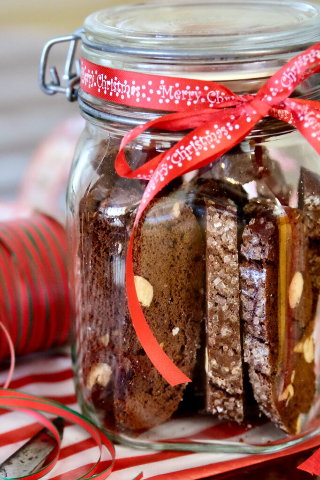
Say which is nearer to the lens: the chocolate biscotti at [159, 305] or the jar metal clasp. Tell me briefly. Looks like the chocolate biscotti.
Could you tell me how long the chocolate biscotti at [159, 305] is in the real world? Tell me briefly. Looks like 9.0 cm.
